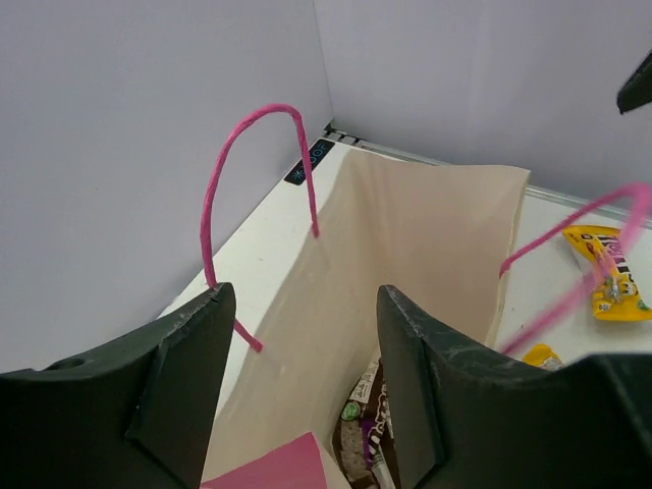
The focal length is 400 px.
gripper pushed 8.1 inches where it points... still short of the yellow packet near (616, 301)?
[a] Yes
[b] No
[b]

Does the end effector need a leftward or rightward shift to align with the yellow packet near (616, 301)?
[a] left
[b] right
[b]

